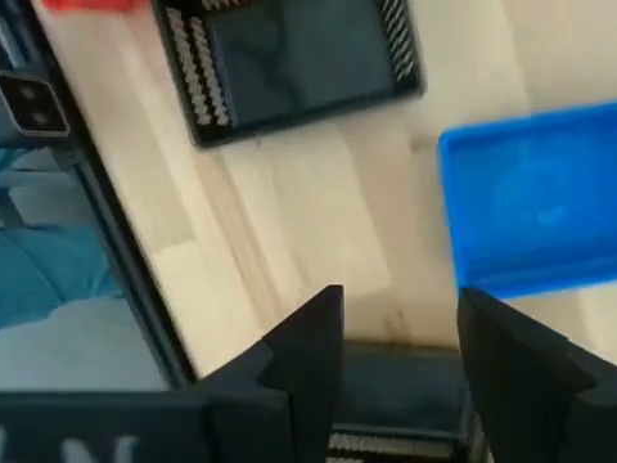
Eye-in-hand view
Operator: how much further does the gripper need to advance to be level with the blue basket at [567, 180]
Robot: 218 millimetres.
Operator: Measure the sideways offset of the blue basket at [567, 180] from the jaws.
Robot: 144 millimetres to the right.
Operator: Would a 300 millimetres advance of the TCP along its approach vector fall short of the black basket at [282, 63]? Return a boolean.
Robot: False
Operator: In the wrist view, how should the gripper be shifted to sit in line with the black basket at [282, 63]?
Robot: 73 millimetres to the left, 65 millimetres up.
